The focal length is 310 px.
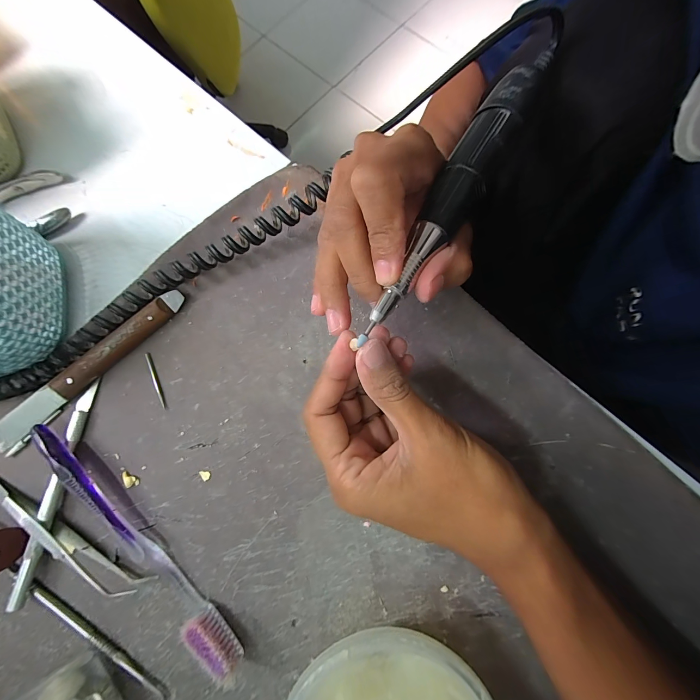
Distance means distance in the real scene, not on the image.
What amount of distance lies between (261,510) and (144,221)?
0.233m

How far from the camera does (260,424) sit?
0.208 m

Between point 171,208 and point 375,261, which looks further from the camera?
point 171,208

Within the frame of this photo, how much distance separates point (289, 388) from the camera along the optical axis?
0.212m

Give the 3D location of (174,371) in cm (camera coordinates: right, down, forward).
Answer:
(-12.3, 1.5, 21.8)

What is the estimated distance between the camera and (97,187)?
0.254m

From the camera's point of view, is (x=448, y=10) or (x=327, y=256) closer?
(x=327, y=256)

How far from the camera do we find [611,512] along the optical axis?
7.45 inches

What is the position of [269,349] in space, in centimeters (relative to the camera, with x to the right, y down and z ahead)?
(-5.6, -0.1, 21.8)

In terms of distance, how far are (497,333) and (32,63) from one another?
46.1cm

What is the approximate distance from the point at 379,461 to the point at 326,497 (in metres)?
0.067

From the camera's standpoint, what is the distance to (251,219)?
241 mm

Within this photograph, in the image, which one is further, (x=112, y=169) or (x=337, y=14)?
(x=337, y=14)

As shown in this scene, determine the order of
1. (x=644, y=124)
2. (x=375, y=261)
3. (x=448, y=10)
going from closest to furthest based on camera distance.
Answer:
(x=375, y=261) < (x=644, y=124) < (x=448, y=10)

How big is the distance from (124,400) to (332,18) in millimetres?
1740

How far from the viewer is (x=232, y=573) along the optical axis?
19.0cm

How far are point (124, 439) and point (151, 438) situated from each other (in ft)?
0.057

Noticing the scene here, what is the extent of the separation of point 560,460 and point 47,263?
1.204ft

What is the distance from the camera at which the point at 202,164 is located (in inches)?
10.17

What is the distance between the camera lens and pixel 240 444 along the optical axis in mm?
206

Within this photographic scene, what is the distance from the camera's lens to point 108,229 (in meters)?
0.246

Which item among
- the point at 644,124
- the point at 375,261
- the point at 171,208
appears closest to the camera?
the point at 375,261

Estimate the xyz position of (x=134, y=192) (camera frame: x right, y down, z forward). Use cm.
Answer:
(-17.3, -12.6, 25.0)
